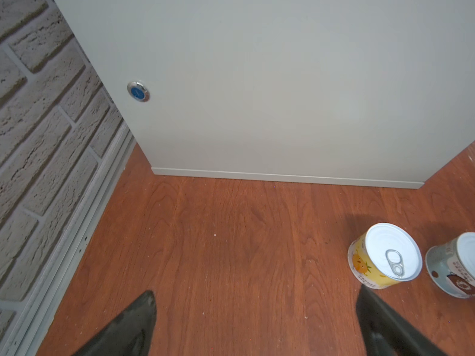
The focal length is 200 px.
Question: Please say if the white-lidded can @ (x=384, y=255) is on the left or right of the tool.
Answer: Right

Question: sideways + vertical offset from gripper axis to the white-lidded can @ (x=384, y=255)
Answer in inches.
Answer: 7.0 in right, 4.8 in down

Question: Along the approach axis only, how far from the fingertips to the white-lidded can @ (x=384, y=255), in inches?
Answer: 5.7 in

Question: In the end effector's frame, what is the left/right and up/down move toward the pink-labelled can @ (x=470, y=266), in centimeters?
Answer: 29.2 cm right, 13.0 cm down

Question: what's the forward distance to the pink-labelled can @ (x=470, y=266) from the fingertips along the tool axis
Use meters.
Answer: 0.134 m

